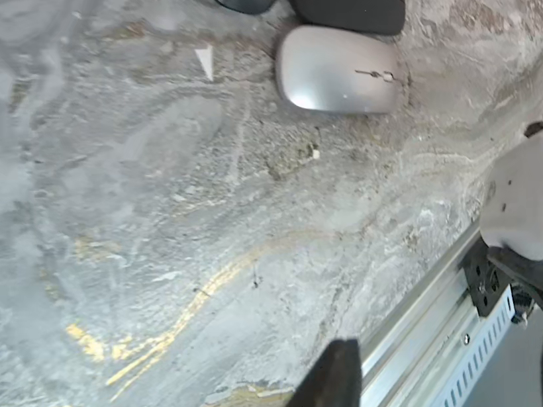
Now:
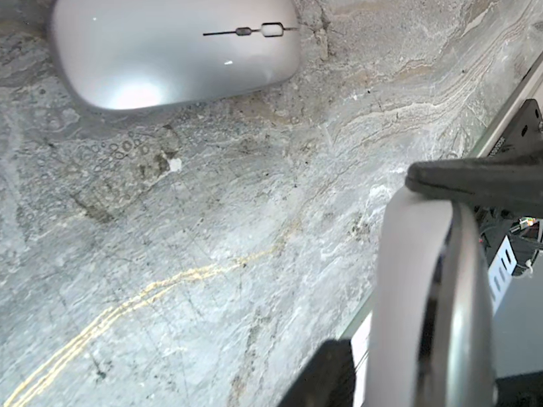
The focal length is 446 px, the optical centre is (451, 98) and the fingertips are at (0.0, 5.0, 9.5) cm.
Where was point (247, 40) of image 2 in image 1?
[374, 80]
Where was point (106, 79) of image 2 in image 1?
[299, 86]
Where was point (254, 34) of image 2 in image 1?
[379, 77]
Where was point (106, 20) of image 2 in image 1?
[308, 51]
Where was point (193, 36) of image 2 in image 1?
[348, 70]
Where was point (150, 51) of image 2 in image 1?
[323, 75]
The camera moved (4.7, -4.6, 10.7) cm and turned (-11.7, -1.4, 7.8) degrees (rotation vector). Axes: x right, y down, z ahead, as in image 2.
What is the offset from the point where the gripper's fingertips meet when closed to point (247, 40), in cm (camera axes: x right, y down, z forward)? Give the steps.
In image 1: (374, 80)
Lens distortion: small
With the camera's turn undone = (374, 80) rotated by (11.7, 1.4, -7.8) degrees = (375, -2)
Disparity in x = 375 − 247 = 128 px
Pixels from centre = 375 − 451 = -76 px
Depth = (focal length × move right − pixels from centre × move ahead) ÷ disparity = (446 × 4.7 − (-76) × 10.7) ÷ 128 = (2096.2 − (-813.2)) ÷ 128 = 2909.4 ÷ 128 = 22.7 cm
Right of the camera ≈ -10.3 cm
Down from the camera ≈ -2.8 cm
From the fingertips = (right, down, depth) − fingertips = (-10.3, -2.8, 22.7) − (0.0, 5.0, 9.5) = (-10.3, -7.8, 13.2) cm
If I closed now, would that point be between the fingertips? no
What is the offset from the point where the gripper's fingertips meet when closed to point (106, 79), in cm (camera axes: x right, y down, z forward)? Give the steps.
In image 1: (299, 86)
Lens distortion: small
With the camera's turn undone = (299, 86) rotated by (11.7, 1.4, -7.8) degrees = (301, 14)
Disparity in x = 301 − 106 = 195 px
Pixels from centre = 301 − 451 = -150 px
Depth = (focal length × move right − pixels from centre × move ahead) ÷ disparity = (446 × 4.7 − (-150) × 10.7) ÷ 195 = (2096.2 − (-1605)) ÷ 195 = 3701.2 ÷ 195 = 19.0 cm
Right of the camera = (x − centre x) × depth ÷ focal length = (106 − 451) × 19.0 ÷ 446 = -14.7 cm
Down from the camera = (y − centre y) × depth ÷ focal length = (79 − 98) × 19.0 ÷ 446 = -0.8 cm
From the fingertips = (right, down, depth) − fingertips = (-14.7, -0.8, 19.0) − (0.0, 5.0, 9.5) = (-14.7, -5.8, 9.5) cm
If I closed now, would that point be between the fingertips? no
